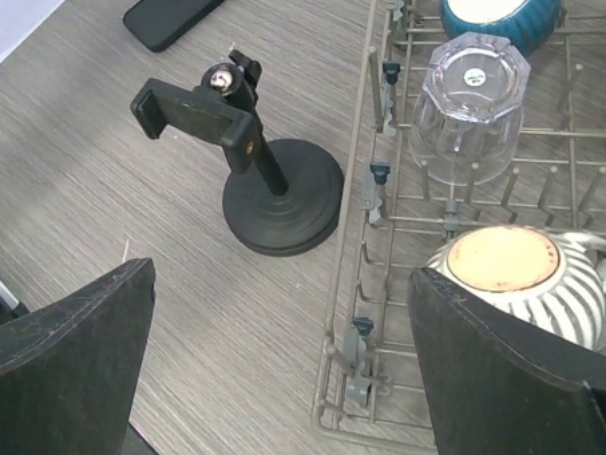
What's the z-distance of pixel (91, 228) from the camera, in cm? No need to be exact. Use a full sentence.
From the lens, pixel (91, 228) is about 50 cm away.
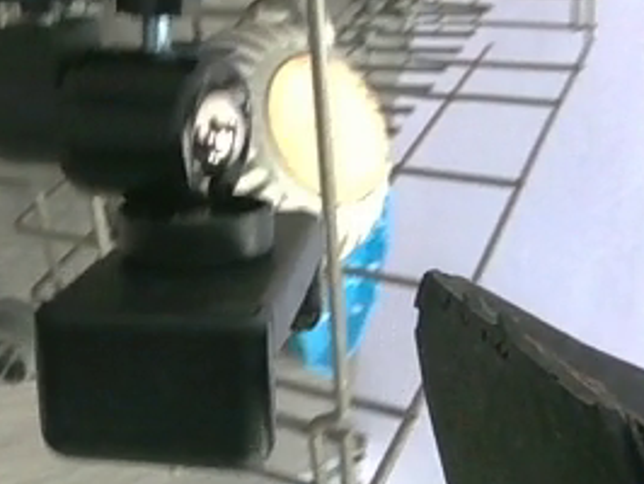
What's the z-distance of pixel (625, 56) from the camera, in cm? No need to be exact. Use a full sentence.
From the lens, pixel (625, 56) is about 85 cm away.
